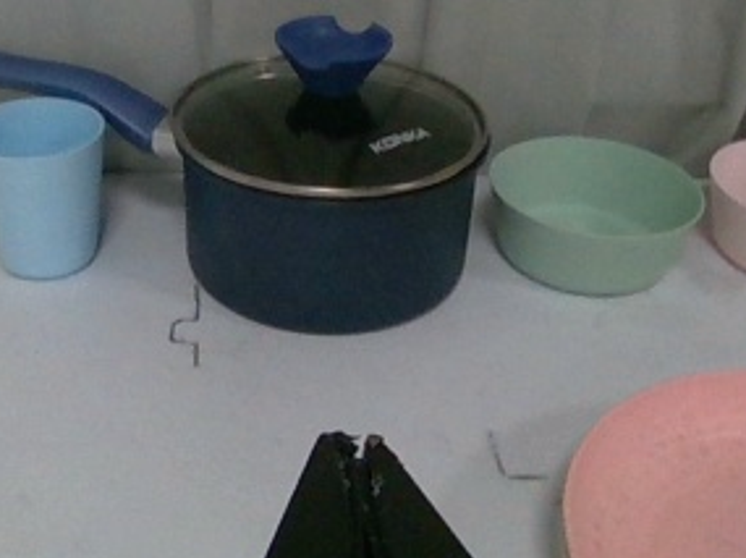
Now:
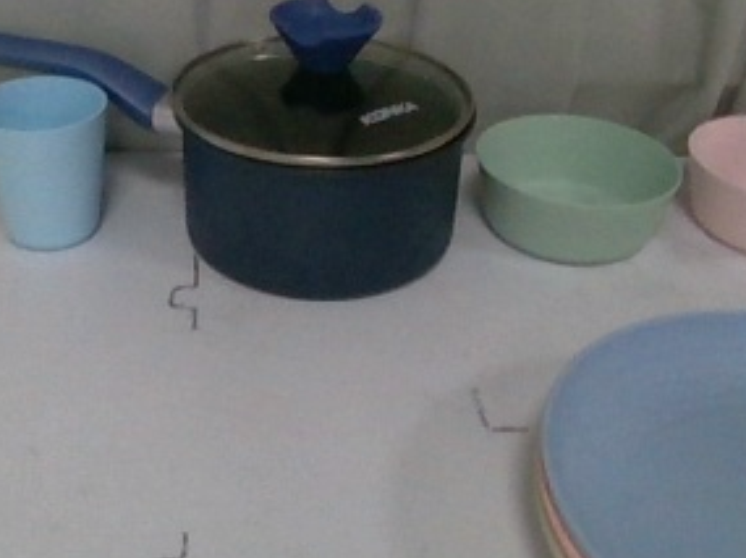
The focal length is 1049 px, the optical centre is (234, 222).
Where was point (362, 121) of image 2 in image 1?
[371, 148]
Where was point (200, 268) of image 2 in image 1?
[201, 299]
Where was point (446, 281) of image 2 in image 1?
[458, 313]
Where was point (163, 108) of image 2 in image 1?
[163, 132]
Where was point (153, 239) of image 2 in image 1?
[152, 267]
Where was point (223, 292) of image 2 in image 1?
[226, 325]
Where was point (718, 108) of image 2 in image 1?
[740, 128]
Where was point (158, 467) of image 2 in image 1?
[157, 519]
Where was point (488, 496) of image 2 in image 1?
[506, 551]
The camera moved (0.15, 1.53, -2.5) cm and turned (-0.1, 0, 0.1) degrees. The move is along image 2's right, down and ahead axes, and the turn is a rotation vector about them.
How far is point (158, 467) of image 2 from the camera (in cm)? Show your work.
Same point in image 1: (157, 519)
Lens distortion: small
Corrected for the turn = (157, 519) rotated by (0.1, 0, -0.1) degrees = (158, 517)
Disparity in y = 517 − 467 = 50 px
Pixels from centre = 517 − 222 = 295 px
Depth = (focal length × move down − pixels from centre × move ahead) ÷ disparity = (1049 × 1.53 − 295 × (-2.5)) ÷ 50 = (1604.97 − (-737.5)) ÷ 50 = 2342.47 ÷ 50 = 46.8 cm
